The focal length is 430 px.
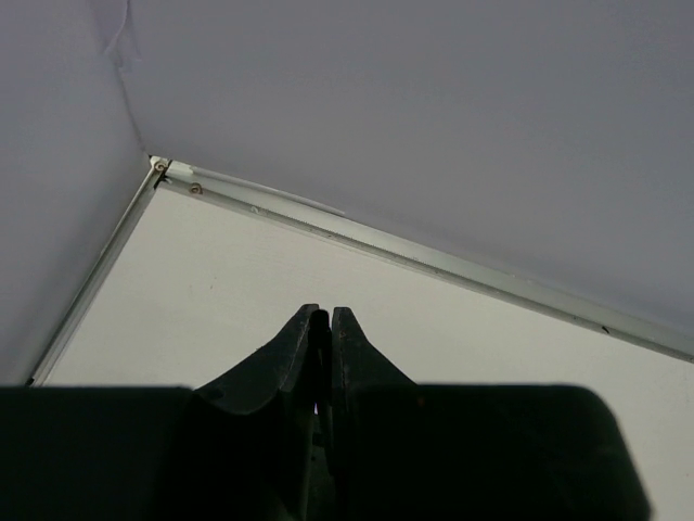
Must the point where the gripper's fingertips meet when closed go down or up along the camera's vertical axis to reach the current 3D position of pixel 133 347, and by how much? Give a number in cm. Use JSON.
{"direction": "down", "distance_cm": 5.1}

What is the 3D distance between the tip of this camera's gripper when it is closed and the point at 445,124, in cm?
20.9

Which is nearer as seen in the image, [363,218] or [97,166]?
[97,166]

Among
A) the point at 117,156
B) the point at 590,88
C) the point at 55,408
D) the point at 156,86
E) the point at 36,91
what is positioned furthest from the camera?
the point at 117,156

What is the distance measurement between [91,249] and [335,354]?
1.234ft

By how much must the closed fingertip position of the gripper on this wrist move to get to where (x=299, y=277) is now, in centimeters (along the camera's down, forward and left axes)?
(-0.7, 25.5, 3.6)

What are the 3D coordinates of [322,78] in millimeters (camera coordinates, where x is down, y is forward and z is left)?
(-132, 296, 14)

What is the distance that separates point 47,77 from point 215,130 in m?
0.133

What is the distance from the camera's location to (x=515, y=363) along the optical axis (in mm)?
404

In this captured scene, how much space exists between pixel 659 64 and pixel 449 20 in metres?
0.113

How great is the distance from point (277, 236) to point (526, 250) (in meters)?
0.245

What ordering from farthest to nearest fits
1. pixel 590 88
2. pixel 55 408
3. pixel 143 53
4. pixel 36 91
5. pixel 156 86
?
pixel 156 86, pixel 143 53, pixel 36 91, pixel 590 88, pixel 55 408

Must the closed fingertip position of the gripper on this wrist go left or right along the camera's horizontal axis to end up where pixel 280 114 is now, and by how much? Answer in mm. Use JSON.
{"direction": "left", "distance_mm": 45}

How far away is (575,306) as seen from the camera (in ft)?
1.459

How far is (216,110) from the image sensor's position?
14.10 inches

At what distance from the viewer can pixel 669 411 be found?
40.9cm

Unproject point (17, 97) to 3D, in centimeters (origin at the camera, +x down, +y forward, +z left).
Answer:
(-10.6, 26.2, 20.3)

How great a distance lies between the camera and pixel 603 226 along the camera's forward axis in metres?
0.350

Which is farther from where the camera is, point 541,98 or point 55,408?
point 541,98

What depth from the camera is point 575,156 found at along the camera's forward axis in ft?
0.963

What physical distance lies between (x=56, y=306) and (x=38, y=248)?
0.066 m

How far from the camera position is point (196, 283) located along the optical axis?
1.265ft

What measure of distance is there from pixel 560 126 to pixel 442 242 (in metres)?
0.185

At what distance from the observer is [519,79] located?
25.3cm

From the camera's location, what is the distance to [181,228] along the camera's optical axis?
15.96 inches

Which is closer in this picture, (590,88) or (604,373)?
(590,88)

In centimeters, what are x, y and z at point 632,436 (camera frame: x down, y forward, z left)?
(1.3, 3.2, -2.2)
